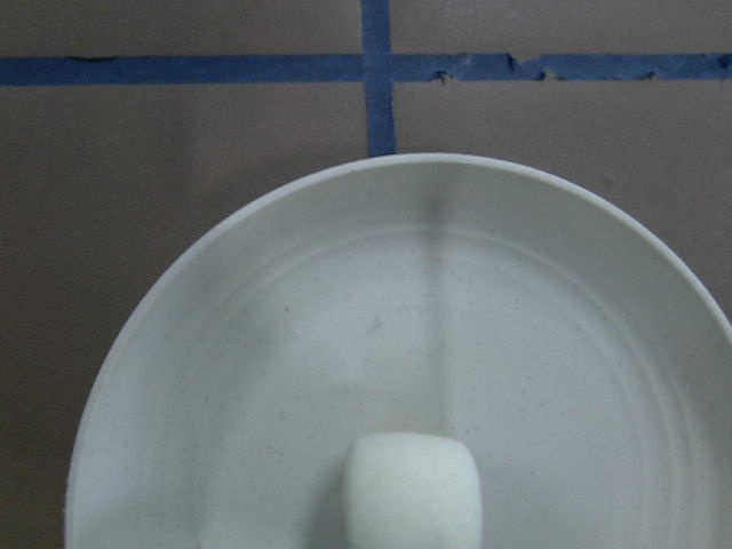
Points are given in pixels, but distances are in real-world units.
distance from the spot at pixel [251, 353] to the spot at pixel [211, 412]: 0.9 in
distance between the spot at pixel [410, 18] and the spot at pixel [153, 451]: 6.5 in
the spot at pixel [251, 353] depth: 6.6 in
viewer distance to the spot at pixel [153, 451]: 6.3 in
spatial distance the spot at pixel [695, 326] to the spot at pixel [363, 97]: 5.1 in
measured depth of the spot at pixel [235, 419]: 6.6 in
